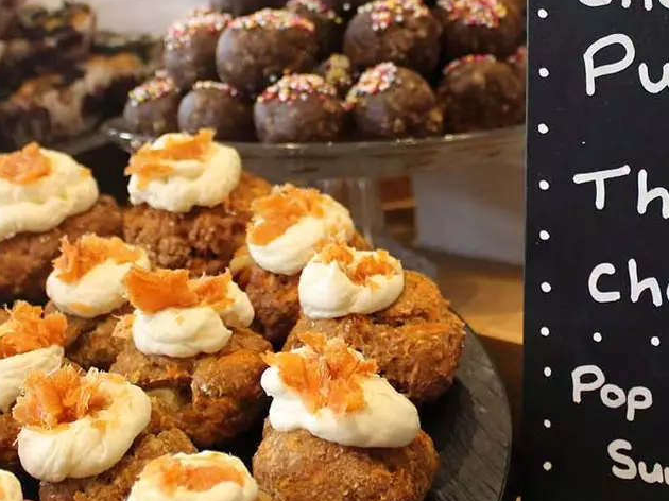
### Which one is farther, camera-wise: the dog treat cupcake at (x=341, y=444) or the chocolate ball with sprinkles at (x=264, y=48)? Reply in plain English.
Of the dog treat cupcake at (x=341, y=444) and the chocolate ball with sprinkles at (x=264, y=48), the one sitting further away is the chocolate ball with sprinkles.

### Distance between the dog treat cupcake at (x=341, y=444) and the chocolate ball with sprinkles at (x=264, y=48) please
Measure in inches. Roughly is fine. Reply in plain English.
In the real scene, the dog treat cupcake at (x=341, y=444) and the chocolate ball with sprinkles at (x=264, y=48) are separated by 9 in, point to point.

